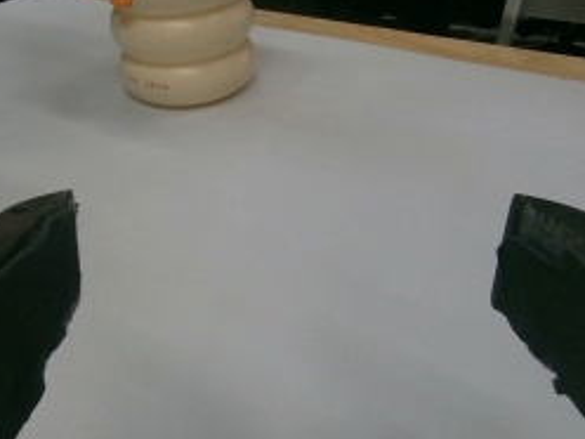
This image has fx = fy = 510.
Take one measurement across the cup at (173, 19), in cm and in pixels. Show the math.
Physical size ≈ 9.4 cm
Edge pixels: (111, 23), (250, 16)
Size in pixels = √((250 − 111)² + (23 − 16)²) = 139 px
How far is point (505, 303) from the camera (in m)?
0.089
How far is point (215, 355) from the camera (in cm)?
20.0
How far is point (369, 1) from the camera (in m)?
2.053
